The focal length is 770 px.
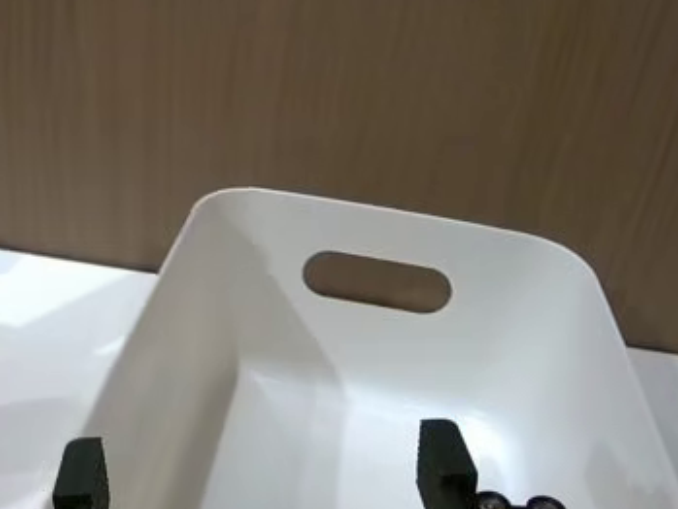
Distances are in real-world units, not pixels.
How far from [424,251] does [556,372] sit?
0.086m

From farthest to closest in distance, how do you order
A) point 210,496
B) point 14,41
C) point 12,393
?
point 14,41 > point 12,393 > point 210,496

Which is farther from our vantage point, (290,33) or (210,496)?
(290,33)

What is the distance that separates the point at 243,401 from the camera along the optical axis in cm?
43.1

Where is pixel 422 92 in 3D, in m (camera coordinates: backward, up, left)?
(-0.444, 0.093, -0.047)

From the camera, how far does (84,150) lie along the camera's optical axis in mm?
471

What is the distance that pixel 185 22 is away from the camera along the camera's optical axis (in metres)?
0.424

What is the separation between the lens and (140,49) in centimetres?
43.4

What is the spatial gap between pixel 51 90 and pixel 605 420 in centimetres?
35.1

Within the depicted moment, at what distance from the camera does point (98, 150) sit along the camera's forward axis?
1.545 feet

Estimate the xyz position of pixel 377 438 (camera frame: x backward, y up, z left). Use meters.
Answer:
(-0.423, -0.099, -0.020)

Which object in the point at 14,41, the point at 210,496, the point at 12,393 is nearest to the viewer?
the point at 210,496

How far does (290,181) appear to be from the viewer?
479mm

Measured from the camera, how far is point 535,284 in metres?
0.400

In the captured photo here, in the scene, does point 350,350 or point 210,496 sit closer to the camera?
point 210,496

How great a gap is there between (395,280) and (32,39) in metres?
0.273

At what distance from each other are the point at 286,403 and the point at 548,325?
14.6 cm

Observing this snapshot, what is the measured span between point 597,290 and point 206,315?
0.626ft

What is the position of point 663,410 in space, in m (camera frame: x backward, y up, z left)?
(-0.496, -0.095, -0.195)

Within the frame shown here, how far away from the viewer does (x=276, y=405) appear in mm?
431

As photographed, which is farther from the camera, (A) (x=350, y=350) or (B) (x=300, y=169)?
(B) (x=300, y=169)

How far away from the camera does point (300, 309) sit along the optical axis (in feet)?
1.405
